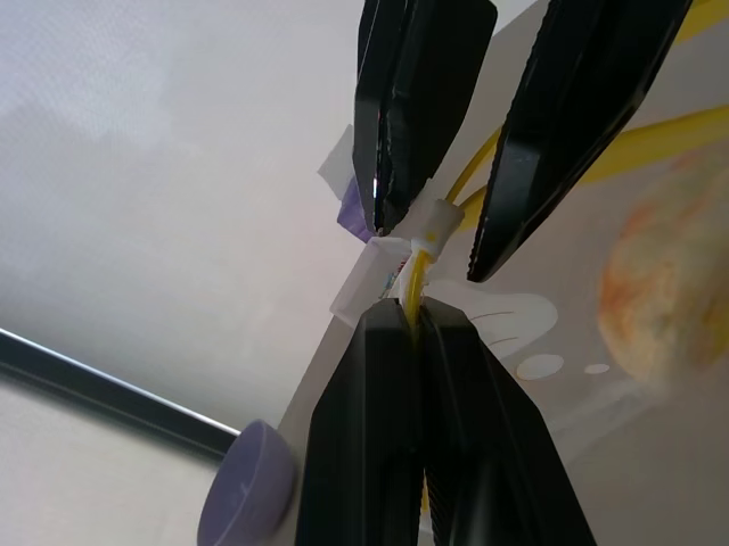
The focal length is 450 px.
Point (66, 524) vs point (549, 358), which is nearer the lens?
point (549, 358)

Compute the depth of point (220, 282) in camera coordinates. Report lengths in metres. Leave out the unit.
0.822

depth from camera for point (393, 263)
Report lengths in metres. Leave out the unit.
0.542

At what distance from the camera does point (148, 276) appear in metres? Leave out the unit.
0.786

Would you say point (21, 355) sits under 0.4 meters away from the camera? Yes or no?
No.

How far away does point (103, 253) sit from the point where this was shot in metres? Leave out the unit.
0.760

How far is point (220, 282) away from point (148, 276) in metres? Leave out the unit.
0.121

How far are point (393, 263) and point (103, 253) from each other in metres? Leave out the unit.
0.527

